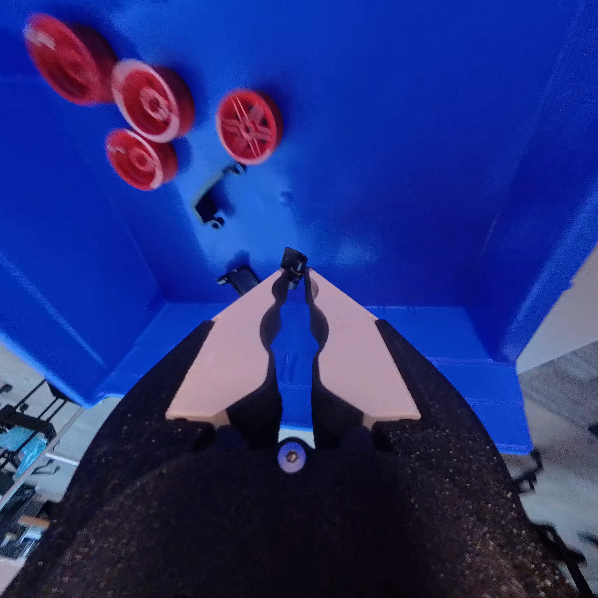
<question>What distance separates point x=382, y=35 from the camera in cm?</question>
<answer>Roughly 11.1 cm.</answer>
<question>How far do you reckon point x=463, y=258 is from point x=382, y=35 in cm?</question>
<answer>Roughly 13.3 cm.</answer>
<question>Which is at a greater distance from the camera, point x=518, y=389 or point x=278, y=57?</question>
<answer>Point x=518, y=389.</answer>
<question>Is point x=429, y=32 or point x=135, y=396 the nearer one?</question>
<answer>Point x=135, y=396.</answer>
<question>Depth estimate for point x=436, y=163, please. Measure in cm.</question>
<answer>Roughly 14.0 cm.</answer>
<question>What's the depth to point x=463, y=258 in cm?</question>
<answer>Roughly 17.4 cm.</answer>
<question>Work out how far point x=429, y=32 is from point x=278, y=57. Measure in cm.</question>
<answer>Roughly 6.7 cm.</answer>
